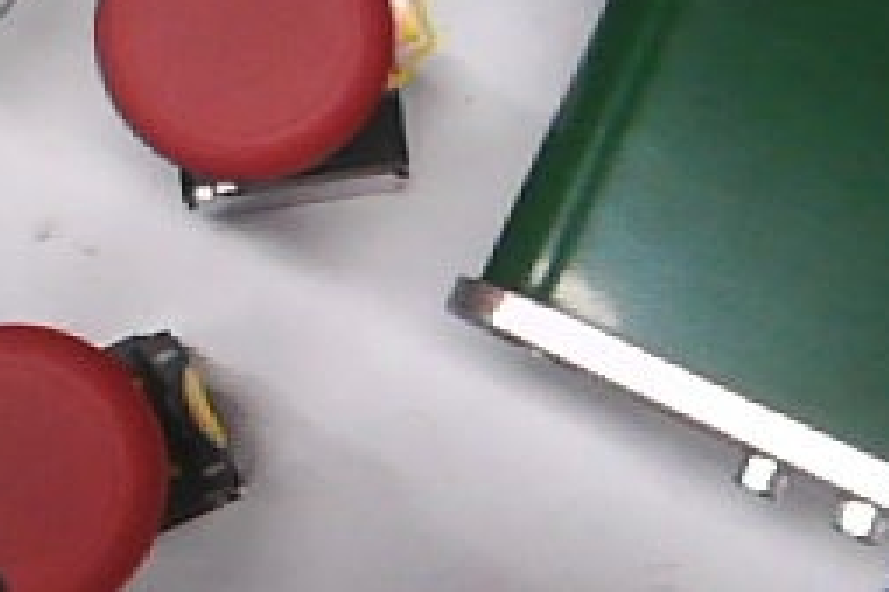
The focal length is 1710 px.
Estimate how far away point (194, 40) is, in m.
0.22
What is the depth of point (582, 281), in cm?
21.8
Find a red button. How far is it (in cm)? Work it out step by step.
Position in the image: (246, 47)
Edge pixels: (96, 33), (393, 33)
Size in pixels = 393 - 96 = 297 px
Actual size ~ 3.8 cm
Distance from the camera = focal length * actual size / size in pixels = 1710 * 3.8 / 297 = 21.9 cm
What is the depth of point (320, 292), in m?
0.29
